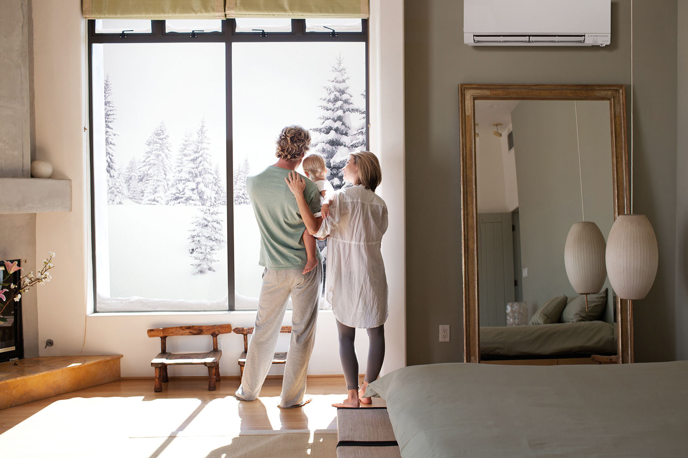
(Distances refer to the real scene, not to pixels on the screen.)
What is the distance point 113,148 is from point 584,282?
3332 mm

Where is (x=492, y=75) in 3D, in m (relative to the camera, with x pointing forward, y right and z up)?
(3.39, 0.96, 0.99)

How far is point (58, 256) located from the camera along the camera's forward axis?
12.2 ft

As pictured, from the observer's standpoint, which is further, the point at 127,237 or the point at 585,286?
the point at 127,237

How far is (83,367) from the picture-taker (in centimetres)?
353

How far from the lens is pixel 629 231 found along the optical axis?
2.93 m

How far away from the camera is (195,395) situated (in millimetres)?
3397

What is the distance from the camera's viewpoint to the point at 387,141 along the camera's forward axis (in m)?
3.34

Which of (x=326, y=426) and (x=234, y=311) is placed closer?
(x=326, y=426)

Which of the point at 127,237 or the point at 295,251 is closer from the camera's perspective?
the point at 295,251

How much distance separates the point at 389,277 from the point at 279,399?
1018mm

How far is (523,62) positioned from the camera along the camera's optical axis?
3388 mm

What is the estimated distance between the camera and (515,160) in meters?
3.28

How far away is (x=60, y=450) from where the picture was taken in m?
2.64

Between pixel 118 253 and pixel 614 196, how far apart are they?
340 cm

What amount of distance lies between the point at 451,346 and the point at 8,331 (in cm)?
296

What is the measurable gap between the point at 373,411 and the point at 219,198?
2.08 meters

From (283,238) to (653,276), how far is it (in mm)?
2126

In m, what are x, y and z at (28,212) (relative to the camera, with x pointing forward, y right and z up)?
(3.44, -2.03, 0.11)

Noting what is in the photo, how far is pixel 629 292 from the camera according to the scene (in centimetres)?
300

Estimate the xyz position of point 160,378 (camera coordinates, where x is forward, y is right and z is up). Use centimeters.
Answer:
(346, -119, -98)
